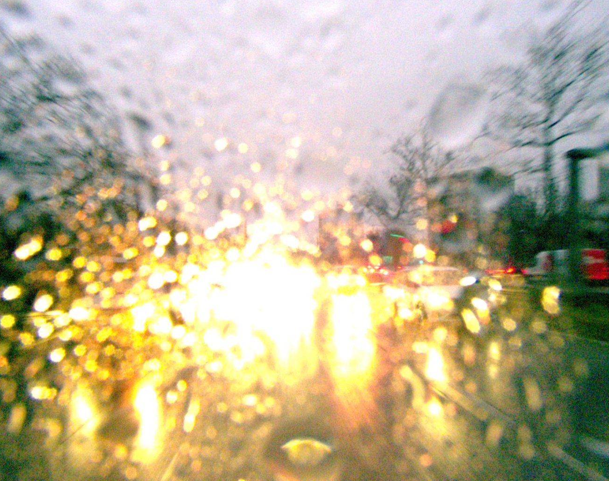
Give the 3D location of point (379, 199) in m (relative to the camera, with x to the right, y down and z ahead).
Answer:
(6.73, -3.70, 39.88)

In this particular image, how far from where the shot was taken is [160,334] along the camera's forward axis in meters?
8.07

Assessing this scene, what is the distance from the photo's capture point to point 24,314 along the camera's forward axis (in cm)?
1025

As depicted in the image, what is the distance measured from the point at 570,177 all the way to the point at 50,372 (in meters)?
17.9

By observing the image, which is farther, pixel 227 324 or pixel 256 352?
pixel 227 324

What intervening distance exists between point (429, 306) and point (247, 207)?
59.9 metres

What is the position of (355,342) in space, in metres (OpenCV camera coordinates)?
(1.09, 2.22, 9.20)

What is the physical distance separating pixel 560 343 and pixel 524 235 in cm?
5739

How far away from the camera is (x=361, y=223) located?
43995mm

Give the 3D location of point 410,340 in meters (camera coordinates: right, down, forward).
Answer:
(2.82, 2.70, 11.48)

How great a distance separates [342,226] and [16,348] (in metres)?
70.1

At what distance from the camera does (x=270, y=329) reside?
11461mm

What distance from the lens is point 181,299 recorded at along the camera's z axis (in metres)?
10.8

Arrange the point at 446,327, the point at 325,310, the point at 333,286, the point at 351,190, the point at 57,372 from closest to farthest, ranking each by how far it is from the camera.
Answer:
1. the point at 57,372
2. the point at 446,327
3. the point at 325,310
4. the point at 333,286
5. the point at 351,190

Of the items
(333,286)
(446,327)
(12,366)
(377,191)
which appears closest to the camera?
(12,366)

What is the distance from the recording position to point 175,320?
9921 mm

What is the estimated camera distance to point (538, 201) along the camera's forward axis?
57.3 meters

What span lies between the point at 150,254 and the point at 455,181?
34.4 m

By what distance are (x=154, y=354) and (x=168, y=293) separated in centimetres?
156

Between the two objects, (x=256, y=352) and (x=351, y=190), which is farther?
(x=351, y=190)

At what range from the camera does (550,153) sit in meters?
17.0

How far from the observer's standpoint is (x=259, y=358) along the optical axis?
790 centimetres

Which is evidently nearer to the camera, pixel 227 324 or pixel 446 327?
pixel 446 327
